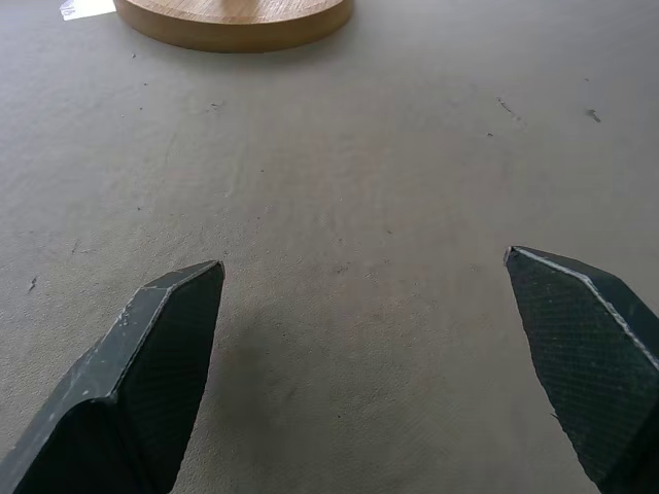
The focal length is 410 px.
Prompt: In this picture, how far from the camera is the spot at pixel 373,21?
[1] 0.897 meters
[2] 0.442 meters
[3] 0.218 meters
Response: [3] 0.218 meters

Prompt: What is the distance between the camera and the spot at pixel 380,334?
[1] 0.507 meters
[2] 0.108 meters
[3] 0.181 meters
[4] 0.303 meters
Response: [2] 0.108 meters

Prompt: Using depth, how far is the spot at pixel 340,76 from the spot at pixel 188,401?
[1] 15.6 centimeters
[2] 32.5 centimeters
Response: [1] 15.6 centimeters

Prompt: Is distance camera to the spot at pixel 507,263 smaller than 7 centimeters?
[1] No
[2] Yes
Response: [1] No

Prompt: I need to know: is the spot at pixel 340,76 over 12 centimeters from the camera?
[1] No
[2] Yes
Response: [2] Yes

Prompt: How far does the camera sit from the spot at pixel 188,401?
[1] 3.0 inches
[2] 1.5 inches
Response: [1] 3.0 inches

